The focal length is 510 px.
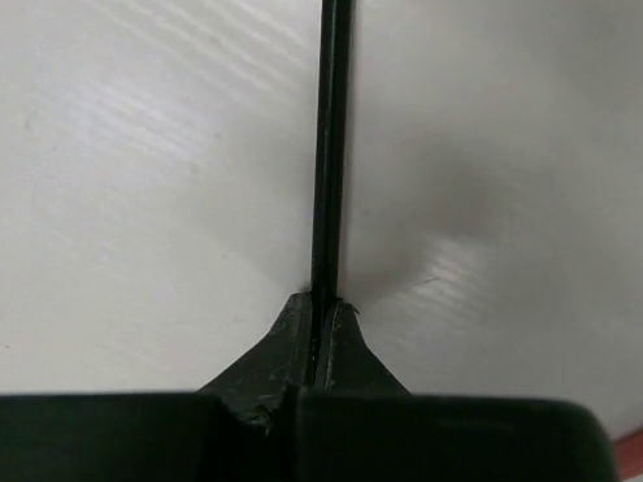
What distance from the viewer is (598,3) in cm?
9.6

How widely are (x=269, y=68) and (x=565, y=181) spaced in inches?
2.82

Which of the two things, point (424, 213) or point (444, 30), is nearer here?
point (444, 30)

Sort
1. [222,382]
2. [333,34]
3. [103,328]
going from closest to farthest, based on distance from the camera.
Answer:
1. [222,382]
2. [333,34]
3. [103,328]

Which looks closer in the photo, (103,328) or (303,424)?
(303,424)

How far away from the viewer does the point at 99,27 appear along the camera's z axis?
0.12 metres

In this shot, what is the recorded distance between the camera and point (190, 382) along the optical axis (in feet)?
0.56

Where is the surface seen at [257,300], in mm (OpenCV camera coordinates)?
(-18, 17, 148)

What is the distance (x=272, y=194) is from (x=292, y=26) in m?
0.04

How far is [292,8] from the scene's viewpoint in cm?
10.7

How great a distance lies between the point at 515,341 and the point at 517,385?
17 mm

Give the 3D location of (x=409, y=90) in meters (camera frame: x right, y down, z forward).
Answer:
(0.019, -0.033, 0.111)

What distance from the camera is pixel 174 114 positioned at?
12.4cm

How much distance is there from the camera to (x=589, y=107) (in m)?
0.11

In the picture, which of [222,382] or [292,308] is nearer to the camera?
[222,382]

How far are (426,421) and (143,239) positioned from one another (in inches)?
4.97

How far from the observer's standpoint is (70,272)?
0.16 m

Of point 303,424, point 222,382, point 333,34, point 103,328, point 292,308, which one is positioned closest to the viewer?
point 303,424

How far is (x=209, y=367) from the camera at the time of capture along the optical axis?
0.17 meters

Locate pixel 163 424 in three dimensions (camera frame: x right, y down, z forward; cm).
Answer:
(-1.0, 1.2, 3.3)

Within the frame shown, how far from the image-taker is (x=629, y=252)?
12.0 centimetres

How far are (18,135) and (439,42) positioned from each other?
10.8 cm

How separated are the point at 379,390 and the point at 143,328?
0.10 meters
